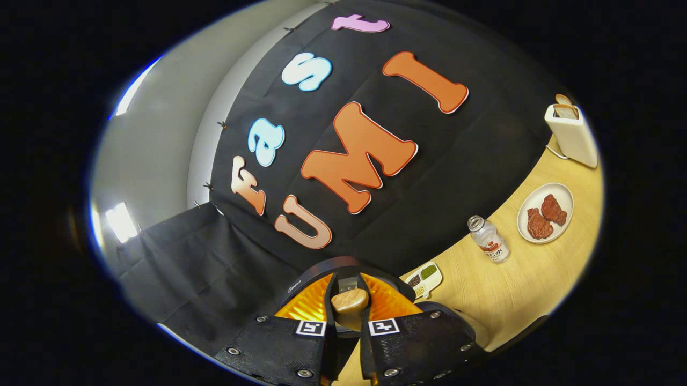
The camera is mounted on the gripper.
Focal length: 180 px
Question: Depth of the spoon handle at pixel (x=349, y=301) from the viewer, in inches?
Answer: Roughly 3.6in.

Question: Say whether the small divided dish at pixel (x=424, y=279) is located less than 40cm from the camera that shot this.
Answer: nope

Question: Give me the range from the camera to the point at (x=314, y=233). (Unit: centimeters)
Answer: I'd say 78.5cm.

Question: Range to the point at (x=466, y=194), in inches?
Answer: Close to 19.5in.

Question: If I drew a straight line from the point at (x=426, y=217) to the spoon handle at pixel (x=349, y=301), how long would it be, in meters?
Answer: About 0.571m.

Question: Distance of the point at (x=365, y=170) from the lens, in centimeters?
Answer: Looks like 57.8cm.

